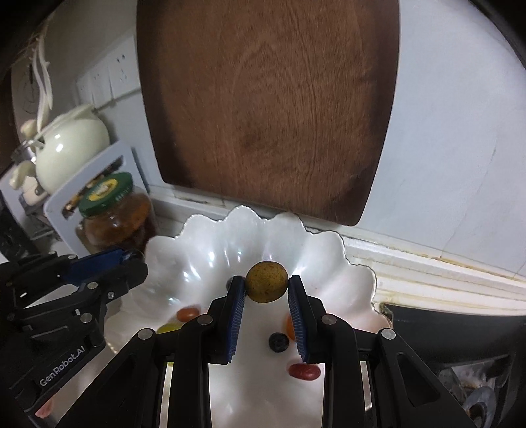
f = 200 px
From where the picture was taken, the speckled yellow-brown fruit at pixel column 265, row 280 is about 0.115 meters away.
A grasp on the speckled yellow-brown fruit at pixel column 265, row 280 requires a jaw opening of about 0.025 meters.
